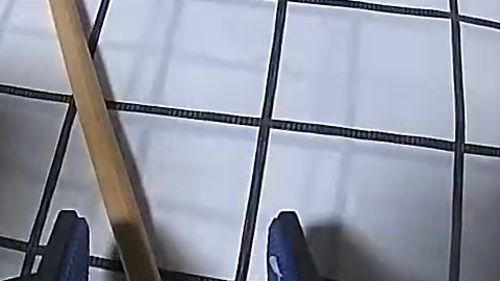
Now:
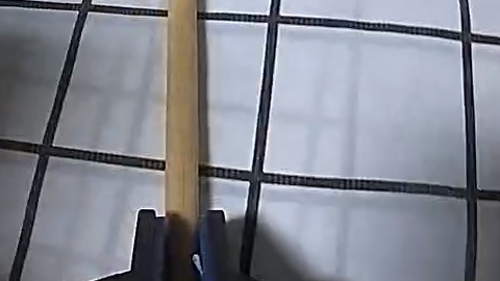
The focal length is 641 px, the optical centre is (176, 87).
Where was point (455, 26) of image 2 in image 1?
[449, 136]
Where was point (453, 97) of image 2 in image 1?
[442, 209]
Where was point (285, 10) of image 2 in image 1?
[277, 114]
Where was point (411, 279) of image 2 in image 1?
out of view
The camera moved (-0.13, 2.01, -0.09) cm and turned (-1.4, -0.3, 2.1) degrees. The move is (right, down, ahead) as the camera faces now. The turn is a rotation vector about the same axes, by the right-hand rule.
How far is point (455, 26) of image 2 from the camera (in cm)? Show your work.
In image 1: (449, 136)
Lens distortion: too large to triangulate
Depth by eye ≈ 14.5 cm
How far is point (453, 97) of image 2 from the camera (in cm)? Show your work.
In image 1: (442, 209)
Lens distortion: too large to triangulate
Depth by eye ≈ 13.6 cm
